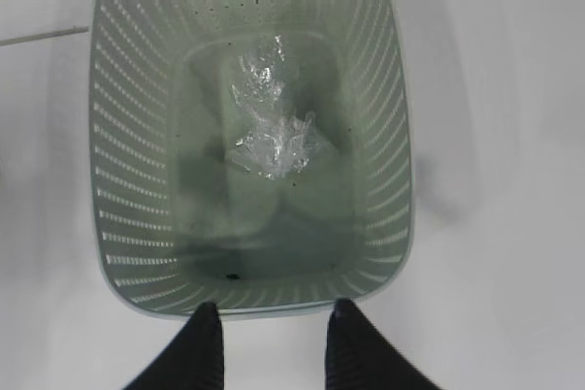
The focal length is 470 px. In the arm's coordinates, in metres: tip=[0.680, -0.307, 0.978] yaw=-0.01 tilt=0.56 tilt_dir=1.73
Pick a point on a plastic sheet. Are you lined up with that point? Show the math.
Plastic sheet: pixel (273, 131)
Spot straight below the gripper: (291, 295)
Offset right in the image ≈ -0.012 m
Offset up in the image ≈ 0.094 m
Image right, in the arm's axes = (cos(yaw), sin(yaw)) = (cos(-0.01), sin(-0.01)) = (1.000, -0.010)
Image up, in the arm's axes = (-sin(yaw), cos(yaw)) = (0.010, 1.000)
Move = offset right × image right + offset up × image up = -0.012 × (1.000, -0.010) + 0.094 × (0.010, 1.000) = (-0.011, 0.094) m
Target = tip + move = (0.680, -0.307) + (-0.011, 0.094) = (0.669, -0.213) m
Length of the move = √((-0.011)² + 0.094²) = 0.095 m
Lined up (within 0.02 m)? 0.095 ≥ 0.02, so no
